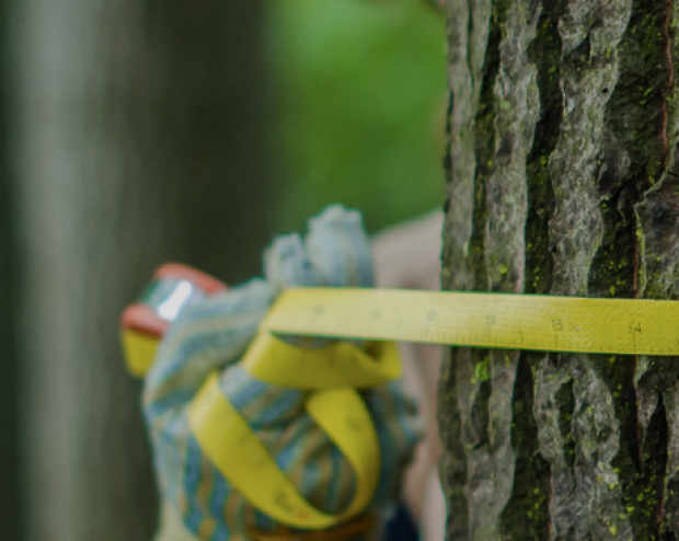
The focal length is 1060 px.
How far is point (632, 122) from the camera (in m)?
0.345
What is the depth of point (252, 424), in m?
0.439
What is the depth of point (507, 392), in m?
0.374
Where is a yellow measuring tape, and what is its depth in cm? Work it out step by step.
Position in the image: (384, 367)
Edge pixels: (192, 428), (678, 306)
Apparent size = sqrt((678 - 192)**2 + (428 - 306)**2) = 501 px
Real size ~ 19.5 cm
Distance from the camera = focal length * real size / apparent size = 1060 * 19.5 / 501 = 41.3 cm
